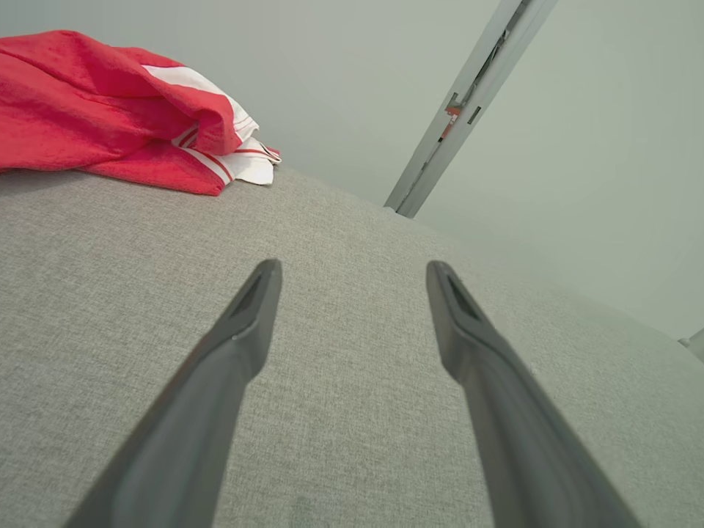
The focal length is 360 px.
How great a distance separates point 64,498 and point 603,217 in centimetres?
96.2

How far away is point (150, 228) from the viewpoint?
250 millimetres

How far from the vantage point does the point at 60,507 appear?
135 millimetres

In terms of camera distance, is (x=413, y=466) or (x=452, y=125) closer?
(x=413, y=466)

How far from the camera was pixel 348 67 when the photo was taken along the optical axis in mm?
614

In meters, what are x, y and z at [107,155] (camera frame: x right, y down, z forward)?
(-0.191, -0.085, 0.268)

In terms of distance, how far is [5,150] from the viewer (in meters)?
0.21

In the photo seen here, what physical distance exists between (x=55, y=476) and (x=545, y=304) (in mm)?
472

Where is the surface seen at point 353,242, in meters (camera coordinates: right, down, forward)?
(0.002, -0.022, 0.351)

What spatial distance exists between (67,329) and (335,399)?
5.92 inches

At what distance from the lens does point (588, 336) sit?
42.3 centimetres

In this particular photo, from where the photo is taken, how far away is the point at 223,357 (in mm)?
72

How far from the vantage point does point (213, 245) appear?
0.26 m

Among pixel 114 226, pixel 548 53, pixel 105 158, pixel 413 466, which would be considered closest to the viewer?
pixel 413 466

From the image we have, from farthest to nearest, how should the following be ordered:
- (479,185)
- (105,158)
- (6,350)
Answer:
(479,185) > (105,158) > (6,350)

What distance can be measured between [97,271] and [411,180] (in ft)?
2.08

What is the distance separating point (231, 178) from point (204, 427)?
0.985ft

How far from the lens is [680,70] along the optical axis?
61.0 centimetres

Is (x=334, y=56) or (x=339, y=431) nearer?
(x=339, y=431)

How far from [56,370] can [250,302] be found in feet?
0.48

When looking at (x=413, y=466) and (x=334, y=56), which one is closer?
(x=413, y=466)

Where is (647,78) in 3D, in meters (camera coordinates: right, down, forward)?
(0.533, -0.333, 0.620)

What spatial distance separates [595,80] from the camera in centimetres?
62.4
